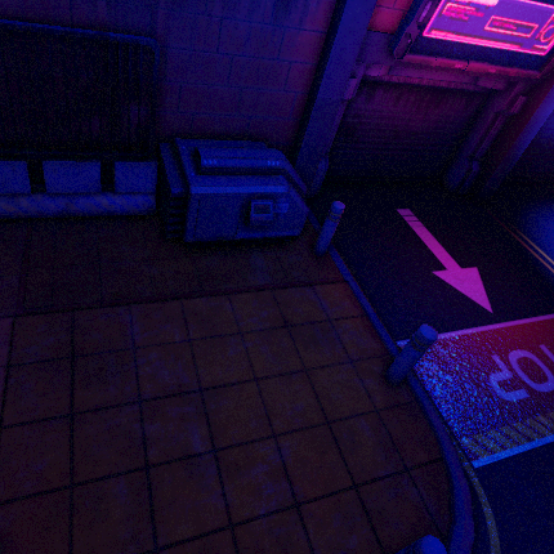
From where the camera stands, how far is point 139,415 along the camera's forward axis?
184 inches

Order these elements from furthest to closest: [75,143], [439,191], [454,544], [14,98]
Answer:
[439,191] > [75,143] > [14,98] > [454,544]

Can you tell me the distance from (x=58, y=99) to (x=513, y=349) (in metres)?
8.12

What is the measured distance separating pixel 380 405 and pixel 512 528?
6.00 feet

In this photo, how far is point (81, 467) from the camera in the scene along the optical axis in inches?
166

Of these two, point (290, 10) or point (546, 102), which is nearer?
point (290, 10)

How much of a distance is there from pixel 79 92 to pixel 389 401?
5.81 m

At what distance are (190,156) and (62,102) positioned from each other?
199 centimetres

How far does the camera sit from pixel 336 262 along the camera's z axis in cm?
727

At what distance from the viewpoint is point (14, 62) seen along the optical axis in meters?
4.68

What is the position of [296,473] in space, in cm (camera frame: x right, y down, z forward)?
(20, 207, 472)

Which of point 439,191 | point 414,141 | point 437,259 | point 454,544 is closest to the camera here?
point 454,544

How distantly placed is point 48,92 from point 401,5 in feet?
18.4

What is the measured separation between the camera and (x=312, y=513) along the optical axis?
450 centimetres

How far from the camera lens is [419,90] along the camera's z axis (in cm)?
839

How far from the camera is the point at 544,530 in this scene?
17.2 feet

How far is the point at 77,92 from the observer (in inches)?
204

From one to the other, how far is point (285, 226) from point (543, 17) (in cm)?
566

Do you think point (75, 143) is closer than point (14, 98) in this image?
No

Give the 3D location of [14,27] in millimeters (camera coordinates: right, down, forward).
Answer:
(-3082, -2928, 4390)

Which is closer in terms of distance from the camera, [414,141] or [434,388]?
[434,388]

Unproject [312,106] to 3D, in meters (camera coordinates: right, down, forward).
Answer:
(0.60, -2.96, 6.85)

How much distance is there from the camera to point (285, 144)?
756cm
